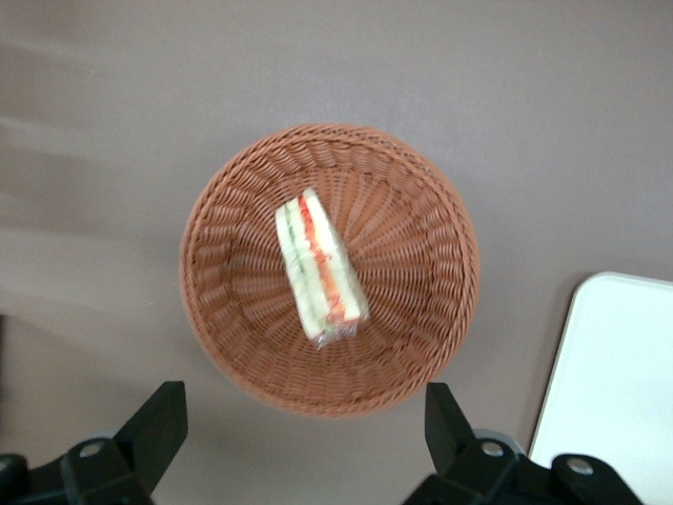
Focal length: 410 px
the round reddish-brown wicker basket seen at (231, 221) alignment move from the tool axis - 3.9 inches left, then 1.8 inches up
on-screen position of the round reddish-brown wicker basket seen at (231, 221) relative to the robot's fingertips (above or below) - above
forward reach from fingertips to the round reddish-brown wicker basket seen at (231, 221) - 10.8 inches
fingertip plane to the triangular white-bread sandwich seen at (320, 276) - 7.4 inches
